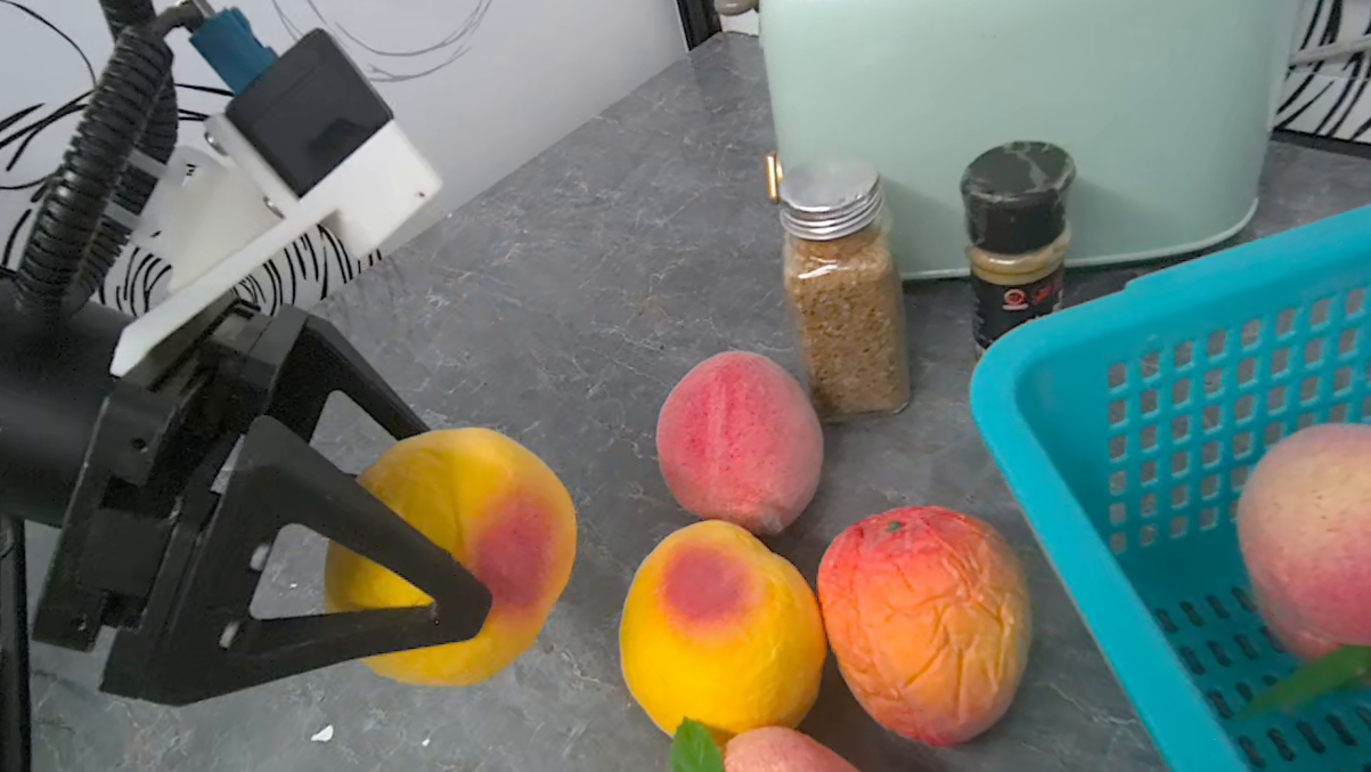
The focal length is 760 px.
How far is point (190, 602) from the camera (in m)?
0.175
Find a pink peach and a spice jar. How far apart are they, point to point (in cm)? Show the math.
Pink peach: at (737, 424), depth ≈ 31.0 cm
Spice jar: at (837, 258), depth ≈ 32.7 cm
Difference across the image ≈ 8.0 cm
Depth difference = 32.7 - 31.0 = 1.7 cm
Total distance = √(difference across the image² + depth difference²) = √(8.0² + 1.7²) = 8.2 cm
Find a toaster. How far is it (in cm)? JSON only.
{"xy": [1095, 30], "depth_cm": 31.4}
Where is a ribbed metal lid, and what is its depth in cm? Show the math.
Position in the image: (830, 191)
Edges: (780, 198), (882, 198)
Size in the image = 882 - 780 = 102 px
True size ≈ 4.2 cm
Distance from the camera = focal length × true size / size in the image = 760 × 4.2 / 102 = 31.3 cm
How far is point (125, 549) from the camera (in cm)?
17.8
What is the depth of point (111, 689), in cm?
17.8
